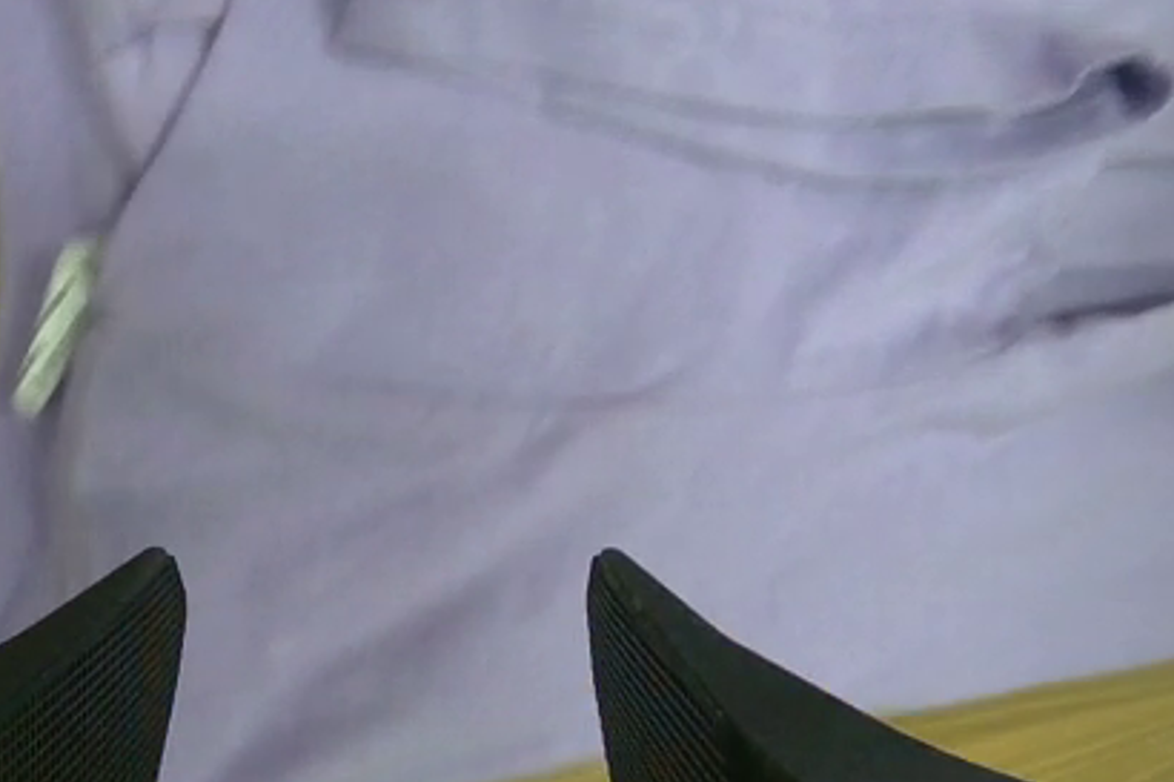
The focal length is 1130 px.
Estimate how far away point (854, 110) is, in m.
0.244
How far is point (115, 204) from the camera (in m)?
0.207
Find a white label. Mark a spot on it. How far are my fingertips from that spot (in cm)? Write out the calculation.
Where the fingertips would meet: at (377, 573), depth ≈ 14.9 cm
White label: at (70, 282), depth ≈ 20.0 cm
Forward = object depth − fingertip depth = 20.0 − 14.9 = 5.1 cm
Right of the fingertips ≈ -5.7 cm
Down from the fingertips ≈ -4.5 cm
Total distance = √(forward² + right² + down²) = √(5.1² + (-5.7)² + (-4.5)²) = 8.9 cm
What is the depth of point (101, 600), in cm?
12.2
